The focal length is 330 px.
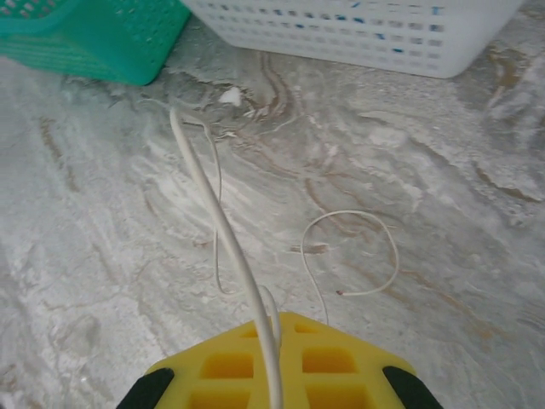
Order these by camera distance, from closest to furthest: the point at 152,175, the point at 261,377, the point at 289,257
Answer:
1. the point at 261,377
2. the point at 289,257
3. the point at 152,175

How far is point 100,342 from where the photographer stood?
23.8cm

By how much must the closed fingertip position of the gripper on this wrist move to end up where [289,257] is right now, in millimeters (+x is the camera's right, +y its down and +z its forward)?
(9, -1, 123)

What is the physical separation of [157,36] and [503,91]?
0.27 m

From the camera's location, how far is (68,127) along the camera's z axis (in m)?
0.34

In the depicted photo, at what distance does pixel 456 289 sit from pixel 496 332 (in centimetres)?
2.7

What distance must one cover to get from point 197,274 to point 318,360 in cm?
17.3

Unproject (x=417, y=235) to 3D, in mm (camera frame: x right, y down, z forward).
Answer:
(85, 18, 197)

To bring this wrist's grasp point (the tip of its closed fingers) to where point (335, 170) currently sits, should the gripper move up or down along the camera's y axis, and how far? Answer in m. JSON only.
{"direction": "up", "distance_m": 0.059}

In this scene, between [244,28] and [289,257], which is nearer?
[289,257]

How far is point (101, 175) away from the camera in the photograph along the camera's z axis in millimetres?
297

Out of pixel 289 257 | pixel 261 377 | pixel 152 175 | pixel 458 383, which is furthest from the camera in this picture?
pixel 152 175

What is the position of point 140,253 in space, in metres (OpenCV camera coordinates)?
(-0.103, 0.037, 0.254)

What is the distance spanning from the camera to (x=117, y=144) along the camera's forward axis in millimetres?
304

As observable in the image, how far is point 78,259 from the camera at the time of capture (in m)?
0.27

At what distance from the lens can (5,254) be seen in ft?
0.98

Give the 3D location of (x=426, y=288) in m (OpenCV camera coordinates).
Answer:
(0.086, 0.047, 0.186)

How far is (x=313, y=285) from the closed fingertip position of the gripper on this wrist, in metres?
0.12

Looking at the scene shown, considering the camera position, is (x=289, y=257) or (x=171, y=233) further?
(x=171, y=233)

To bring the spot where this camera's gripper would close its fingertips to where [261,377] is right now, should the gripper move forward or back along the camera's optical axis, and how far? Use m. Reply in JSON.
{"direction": "back", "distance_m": 0.032}

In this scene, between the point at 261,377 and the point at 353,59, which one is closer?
the point at 261,377

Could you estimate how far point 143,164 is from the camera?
285 mm

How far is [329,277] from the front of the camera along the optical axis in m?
0.20

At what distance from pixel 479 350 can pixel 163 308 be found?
193mm

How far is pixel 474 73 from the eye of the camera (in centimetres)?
22.0

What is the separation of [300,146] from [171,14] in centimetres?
18.3

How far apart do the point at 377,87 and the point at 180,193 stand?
0.554ft
